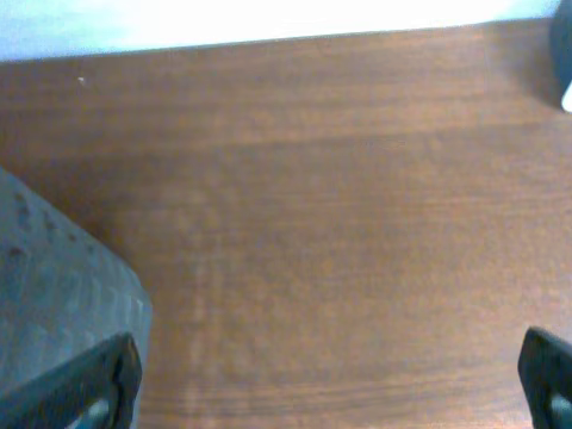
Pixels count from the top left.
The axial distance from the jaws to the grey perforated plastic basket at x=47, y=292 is 95 millimeters.
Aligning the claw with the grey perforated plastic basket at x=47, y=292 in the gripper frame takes 153 millimeters left and 55 millimeters down.
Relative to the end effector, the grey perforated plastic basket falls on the left.
